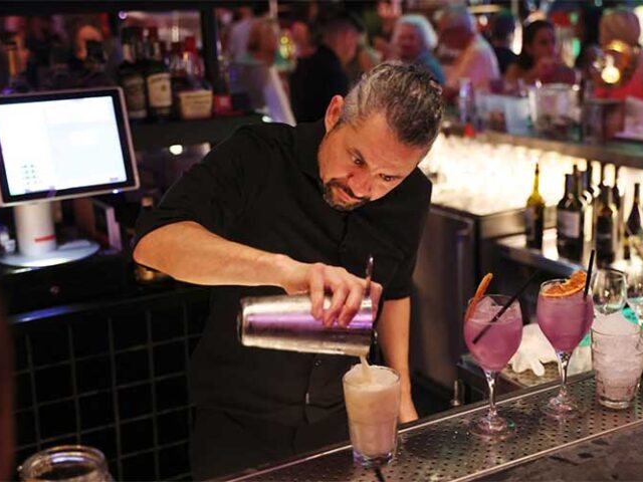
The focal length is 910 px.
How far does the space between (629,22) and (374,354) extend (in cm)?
361

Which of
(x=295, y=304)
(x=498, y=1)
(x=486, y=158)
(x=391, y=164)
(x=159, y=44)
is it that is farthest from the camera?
(x=498, y=1)

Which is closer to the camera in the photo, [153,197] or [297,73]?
[153,197]

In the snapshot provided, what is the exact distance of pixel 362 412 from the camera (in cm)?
149

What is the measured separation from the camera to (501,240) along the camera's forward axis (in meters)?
4.37

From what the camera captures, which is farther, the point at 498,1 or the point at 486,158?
the point at 498,1

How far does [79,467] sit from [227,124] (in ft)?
9.02

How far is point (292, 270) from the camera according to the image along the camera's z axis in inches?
65.2

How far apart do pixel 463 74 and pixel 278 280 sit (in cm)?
577

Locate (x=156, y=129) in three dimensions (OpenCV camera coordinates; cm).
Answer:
(-69, -47, 383)

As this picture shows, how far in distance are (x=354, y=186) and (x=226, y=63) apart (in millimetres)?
3490

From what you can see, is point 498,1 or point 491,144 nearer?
point 491,144

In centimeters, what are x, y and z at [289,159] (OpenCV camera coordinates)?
(-8, -20, 220)

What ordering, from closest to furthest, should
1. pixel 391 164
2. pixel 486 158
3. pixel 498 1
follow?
pixel 391 164, pixel 486 158, pixel 498 1

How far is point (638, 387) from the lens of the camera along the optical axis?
1822 millimetres

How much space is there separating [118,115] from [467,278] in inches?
75.5

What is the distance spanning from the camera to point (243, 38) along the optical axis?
8.91m

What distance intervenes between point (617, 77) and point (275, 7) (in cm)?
662

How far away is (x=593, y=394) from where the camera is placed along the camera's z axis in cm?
182

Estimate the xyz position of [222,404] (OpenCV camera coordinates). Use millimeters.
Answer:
(-247, 408, 2277)

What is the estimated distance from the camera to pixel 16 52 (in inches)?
157

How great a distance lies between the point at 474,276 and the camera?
446cm

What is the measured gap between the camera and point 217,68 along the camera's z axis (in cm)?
433
